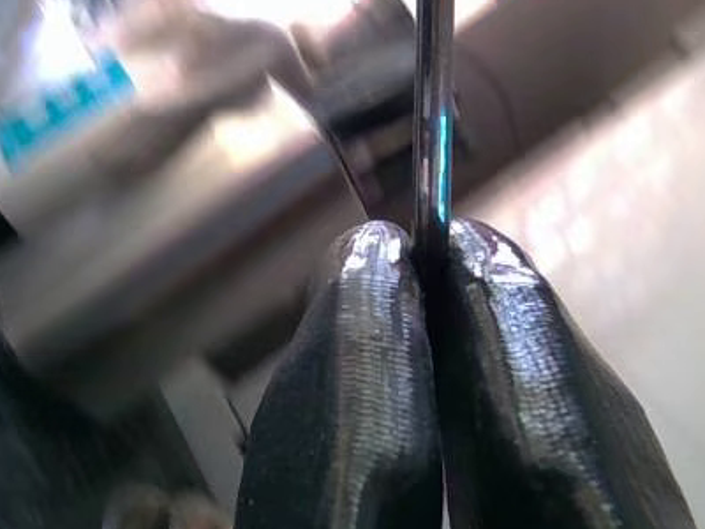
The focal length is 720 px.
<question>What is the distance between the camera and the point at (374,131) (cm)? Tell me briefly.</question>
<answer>The point at (374,131) sits 47.5 centimetres from the camera.</answer>
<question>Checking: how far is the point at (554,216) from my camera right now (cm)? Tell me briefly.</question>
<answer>Relative to the camera, the point at (554,216) sits at a depth of 76.2 centimetres.</answer>
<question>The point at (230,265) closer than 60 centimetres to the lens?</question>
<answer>Yes.</answer>
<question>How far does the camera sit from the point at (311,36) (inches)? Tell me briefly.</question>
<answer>The z-distance from the camera to the point at (311,36) is 20.6 inches.</answer>
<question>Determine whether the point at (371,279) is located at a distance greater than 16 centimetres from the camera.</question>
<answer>No.</answer>
